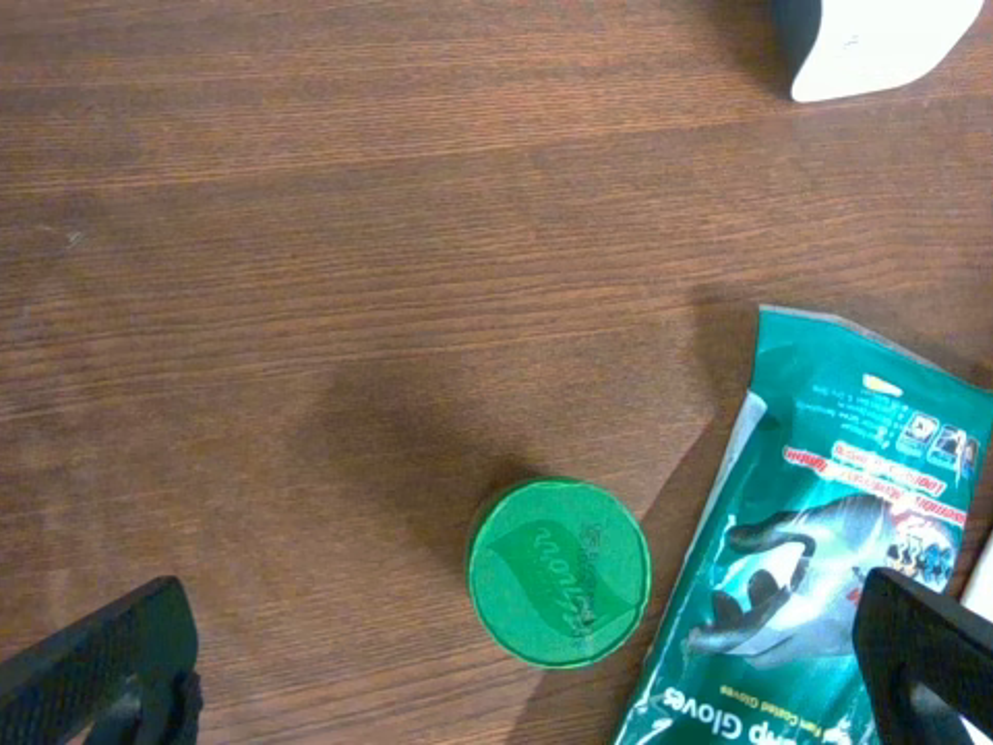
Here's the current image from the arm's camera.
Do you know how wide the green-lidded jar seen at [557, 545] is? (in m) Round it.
0.07 m.

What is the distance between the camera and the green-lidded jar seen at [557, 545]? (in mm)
244 mm.

